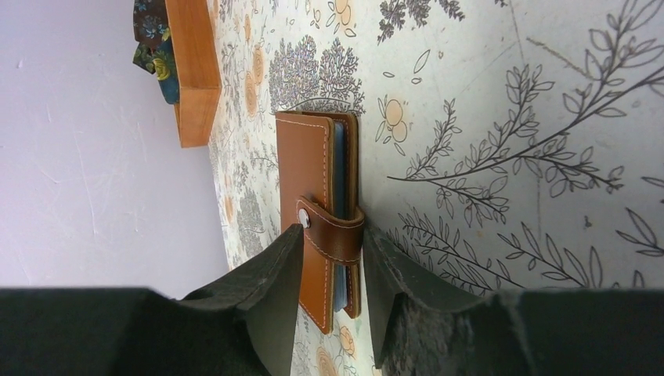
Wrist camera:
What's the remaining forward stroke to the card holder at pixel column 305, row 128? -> approximately 42 mm
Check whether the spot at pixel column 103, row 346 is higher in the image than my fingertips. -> no
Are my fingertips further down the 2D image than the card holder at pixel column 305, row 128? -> yes
